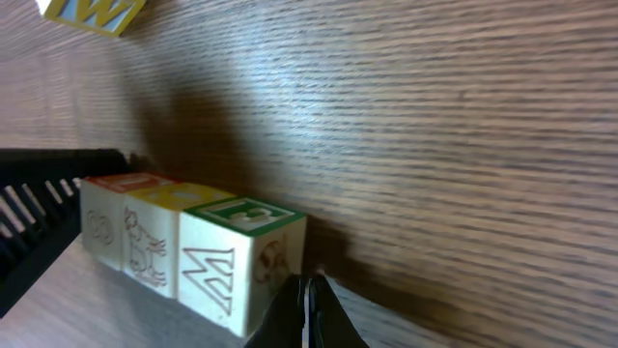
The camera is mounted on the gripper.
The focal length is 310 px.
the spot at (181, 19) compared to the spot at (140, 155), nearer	The spot at (181, 19)
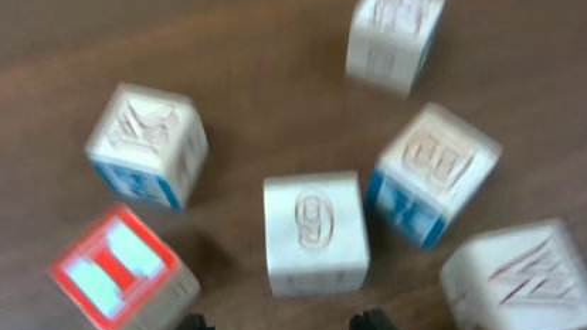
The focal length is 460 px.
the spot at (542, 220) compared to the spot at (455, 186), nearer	The spot at (455, 186)
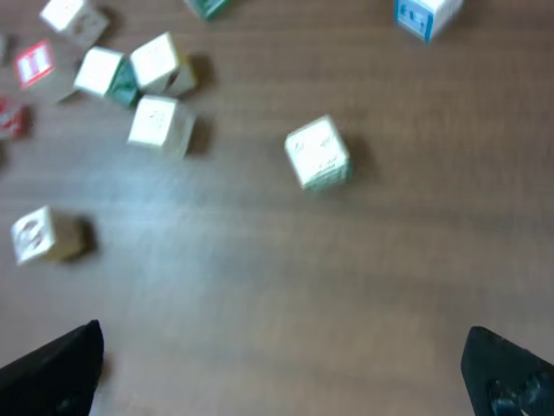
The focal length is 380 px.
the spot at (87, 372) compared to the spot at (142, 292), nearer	The spot at (87, 372)
